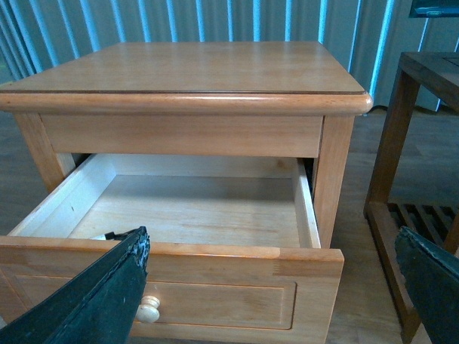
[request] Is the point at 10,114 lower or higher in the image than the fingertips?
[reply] higher
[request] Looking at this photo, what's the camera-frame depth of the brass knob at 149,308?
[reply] 28.5 cm
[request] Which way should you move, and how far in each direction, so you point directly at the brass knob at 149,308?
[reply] 9.7 cm to the left, then 19.0 cm down
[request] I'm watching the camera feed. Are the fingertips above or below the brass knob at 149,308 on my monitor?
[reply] above
